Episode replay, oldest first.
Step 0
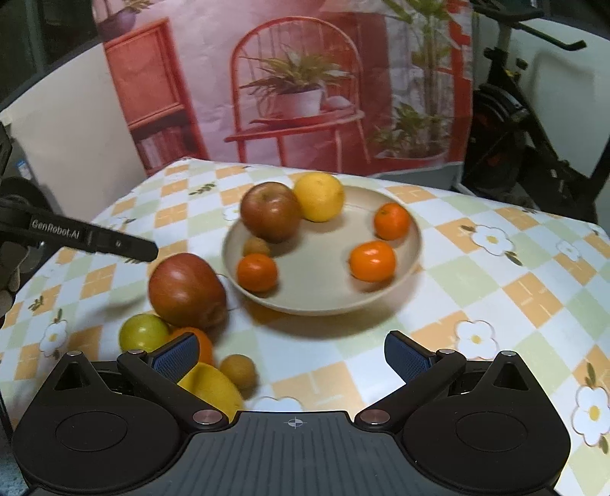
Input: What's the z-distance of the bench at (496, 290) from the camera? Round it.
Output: 21 centimeters
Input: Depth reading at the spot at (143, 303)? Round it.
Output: 27 centimeters
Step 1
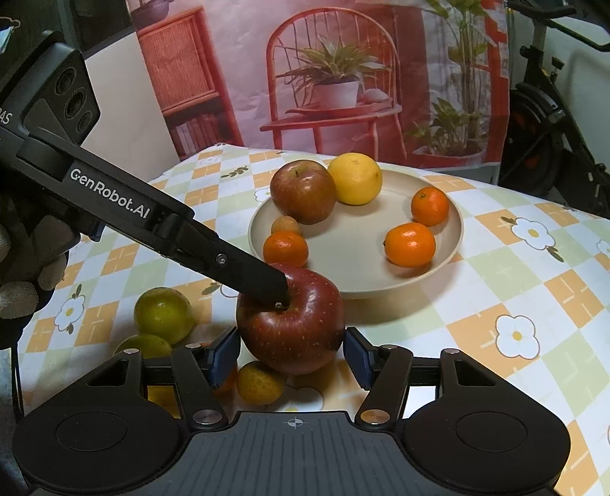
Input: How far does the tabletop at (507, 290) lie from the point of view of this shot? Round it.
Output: 18 centimeters
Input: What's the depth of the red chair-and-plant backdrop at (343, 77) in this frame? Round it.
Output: 70 centimeters
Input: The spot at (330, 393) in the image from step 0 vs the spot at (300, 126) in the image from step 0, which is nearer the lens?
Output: The spot at (330, 393) in the image from step 0
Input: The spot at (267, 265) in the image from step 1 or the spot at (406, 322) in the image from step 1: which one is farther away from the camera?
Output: The spot at (406, 322) in the image from step 1
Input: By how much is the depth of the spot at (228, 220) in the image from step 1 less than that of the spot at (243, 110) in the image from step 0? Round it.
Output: 42 centimeters
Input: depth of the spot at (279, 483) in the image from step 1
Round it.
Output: 4 centimeters
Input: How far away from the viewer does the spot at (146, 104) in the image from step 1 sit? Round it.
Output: 91 centimeters
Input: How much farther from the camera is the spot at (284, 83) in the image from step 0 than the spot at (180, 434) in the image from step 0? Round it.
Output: 67 centimeters
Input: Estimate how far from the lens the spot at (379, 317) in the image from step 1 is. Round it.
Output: 19 centimeters
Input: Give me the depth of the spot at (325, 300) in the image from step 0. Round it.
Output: 24 centimeters
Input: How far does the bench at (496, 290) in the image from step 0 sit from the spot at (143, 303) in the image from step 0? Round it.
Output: 35 centimeters
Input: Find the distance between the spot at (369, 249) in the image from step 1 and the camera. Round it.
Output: 24 centimeters
